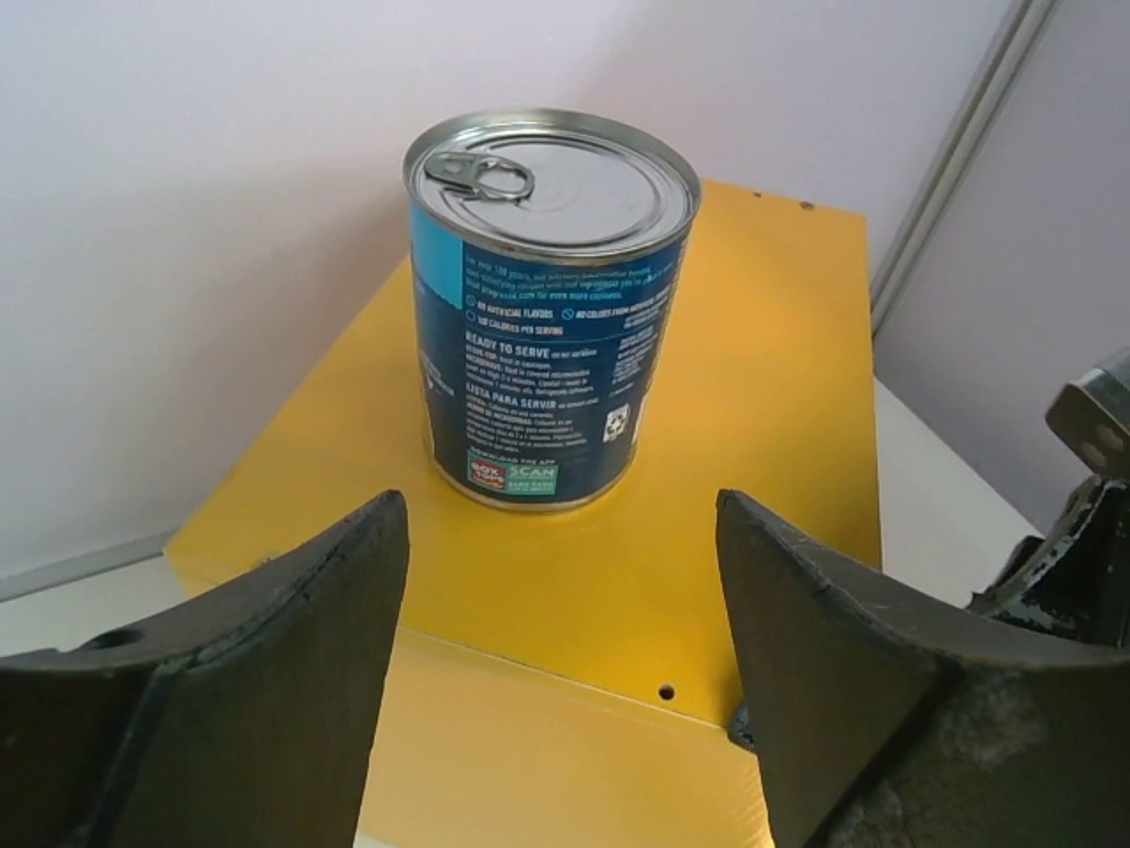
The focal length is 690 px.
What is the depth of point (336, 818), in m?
0.104
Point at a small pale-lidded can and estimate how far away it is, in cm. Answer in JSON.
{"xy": [551, 216], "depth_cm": 19.1}
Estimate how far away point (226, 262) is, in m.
0.477
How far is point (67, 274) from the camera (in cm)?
43.5
